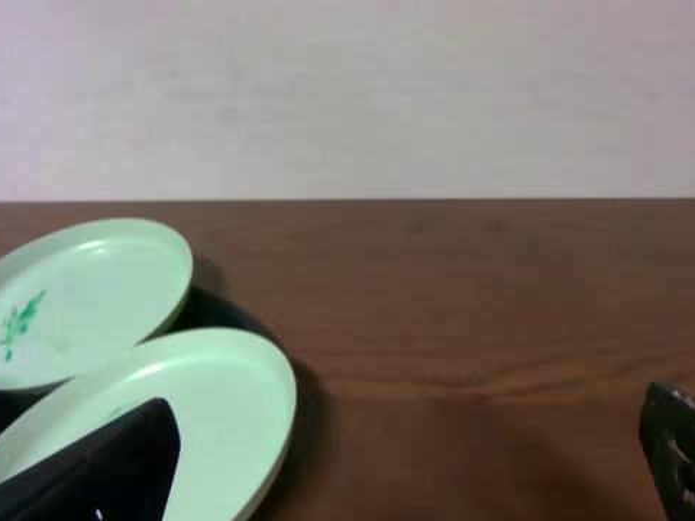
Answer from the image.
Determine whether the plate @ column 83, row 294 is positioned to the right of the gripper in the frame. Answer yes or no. no
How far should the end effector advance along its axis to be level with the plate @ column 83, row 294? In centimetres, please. It's 27.6 centimetres.
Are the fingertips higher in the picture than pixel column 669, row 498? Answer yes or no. Yes.
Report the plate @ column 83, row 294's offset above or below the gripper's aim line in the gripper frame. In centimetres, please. Move 12.2 centimetres down.
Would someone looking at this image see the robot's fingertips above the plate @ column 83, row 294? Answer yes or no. No.
